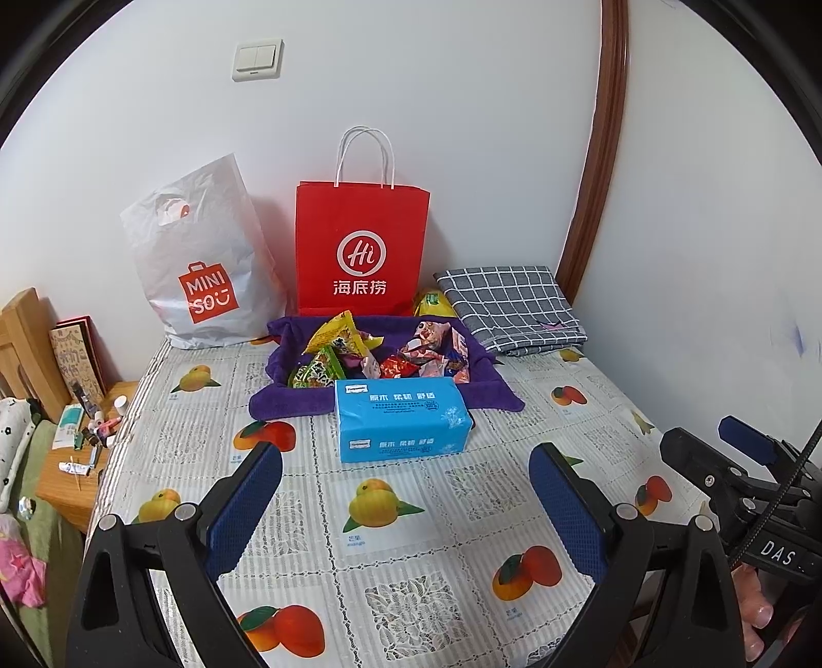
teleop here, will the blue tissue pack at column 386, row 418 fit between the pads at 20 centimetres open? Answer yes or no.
yes
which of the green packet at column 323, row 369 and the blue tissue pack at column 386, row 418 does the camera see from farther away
The farther one is the green packet.
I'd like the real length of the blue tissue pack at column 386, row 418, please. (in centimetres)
It comes to about 15.2 centimetres.
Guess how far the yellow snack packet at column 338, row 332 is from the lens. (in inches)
I'd say 16.2 inches.
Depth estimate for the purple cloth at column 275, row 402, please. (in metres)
That's 0.381 metres.
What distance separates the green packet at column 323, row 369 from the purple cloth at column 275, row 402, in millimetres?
The distance is about 81 millimetres.
